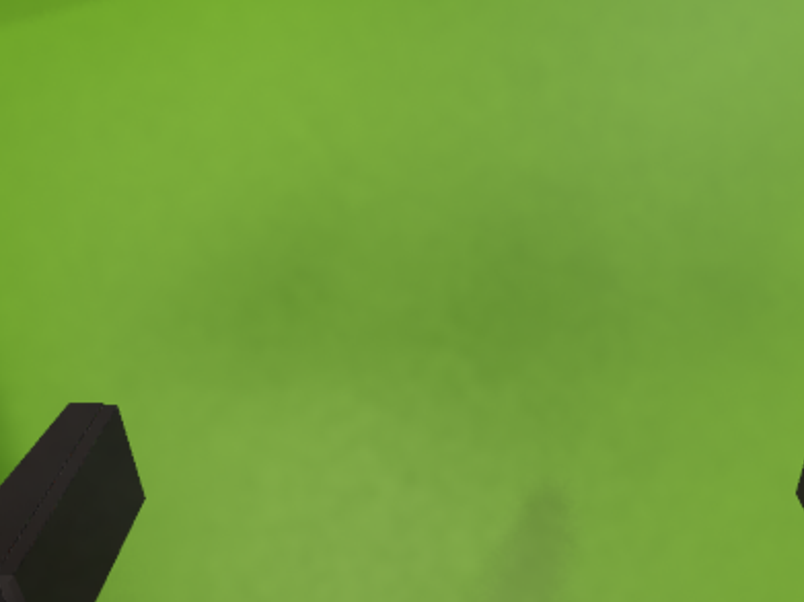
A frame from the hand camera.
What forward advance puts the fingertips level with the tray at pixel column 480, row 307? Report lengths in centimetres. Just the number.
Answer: 6.4
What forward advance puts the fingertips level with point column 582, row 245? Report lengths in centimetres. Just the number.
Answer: 6.9
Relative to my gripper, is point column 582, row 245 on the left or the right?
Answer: right
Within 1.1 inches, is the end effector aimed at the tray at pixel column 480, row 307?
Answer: yes
